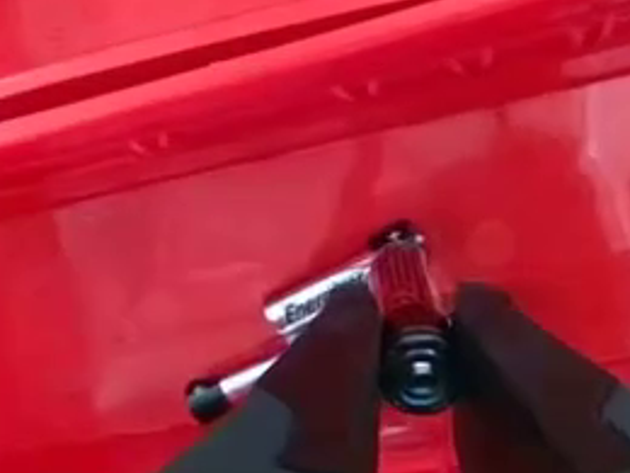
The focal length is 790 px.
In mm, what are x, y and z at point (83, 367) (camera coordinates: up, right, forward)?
(-42, -75, 263)

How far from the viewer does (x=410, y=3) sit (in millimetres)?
128

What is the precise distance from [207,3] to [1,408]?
0.15 metres

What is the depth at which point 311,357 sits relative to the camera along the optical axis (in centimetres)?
7.9

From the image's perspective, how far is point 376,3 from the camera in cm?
12.8

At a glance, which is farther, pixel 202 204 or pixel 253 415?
pixel 202 204

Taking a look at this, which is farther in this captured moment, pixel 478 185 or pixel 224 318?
pixel 224 318

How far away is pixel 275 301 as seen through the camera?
24.2 centimetres

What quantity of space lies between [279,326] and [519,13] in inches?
5.45

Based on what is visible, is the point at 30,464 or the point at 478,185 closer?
the point at 478,185

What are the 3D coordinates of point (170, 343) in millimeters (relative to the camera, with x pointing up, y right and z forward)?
(-33, -46, 255)

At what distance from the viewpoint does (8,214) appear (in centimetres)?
26.5

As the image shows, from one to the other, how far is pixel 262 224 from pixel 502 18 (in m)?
0.13

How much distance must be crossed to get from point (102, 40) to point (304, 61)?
14.3 centimetres

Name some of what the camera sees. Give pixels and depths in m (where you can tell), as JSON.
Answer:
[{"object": "dark battery", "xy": [413, 352], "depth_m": 0.095}, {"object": "silvery battery", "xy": [308, 306]}]

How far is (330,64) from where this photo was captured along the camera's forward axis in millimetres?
137

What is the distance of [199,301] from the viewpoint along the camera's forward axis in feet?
0.83

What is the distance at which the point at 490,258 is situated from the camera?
0.745 ft
